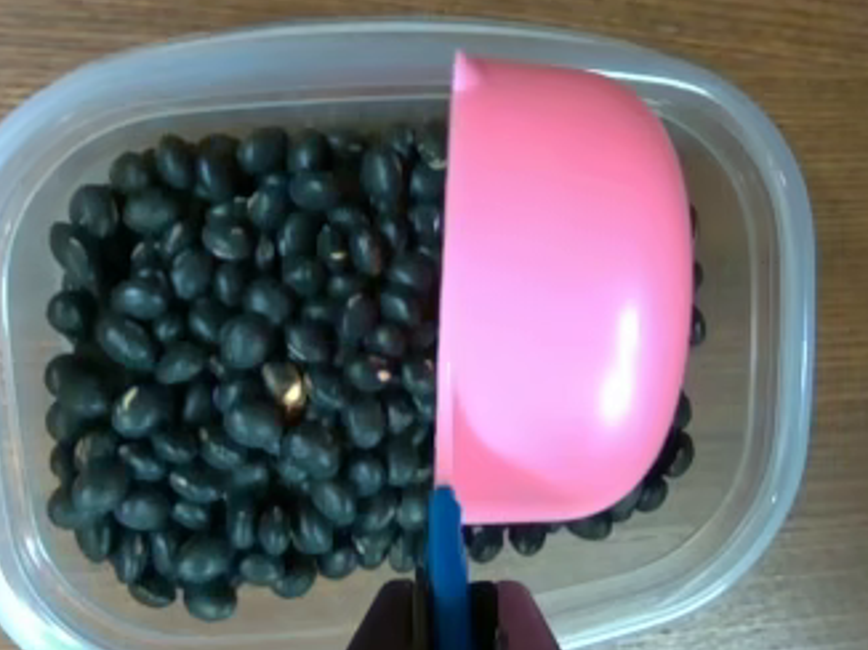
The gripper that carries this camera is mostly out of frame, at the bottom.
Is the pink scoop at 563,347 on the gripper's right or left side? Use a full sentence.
Aligning the TCP with the pink scoop at 563,347 requires a shift to the right.

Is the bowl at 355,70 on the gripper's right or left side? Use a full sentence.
Aligning the TCP with the bowl at 355,70 requires a shift to the left.

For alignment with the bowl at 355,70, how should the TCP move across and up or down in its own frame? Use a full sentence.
The in-plane displacement from the gripper axis to the bowl at 355,70 amounts to 17 mm to the left and 47 mm up.

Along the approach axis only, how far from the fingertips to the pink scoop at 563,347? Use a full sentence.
To be level with the pink scoop at 563,347, the gripper must still advance 29 mm.

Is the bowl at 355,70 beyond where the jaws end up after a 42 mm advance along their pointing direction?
Yep

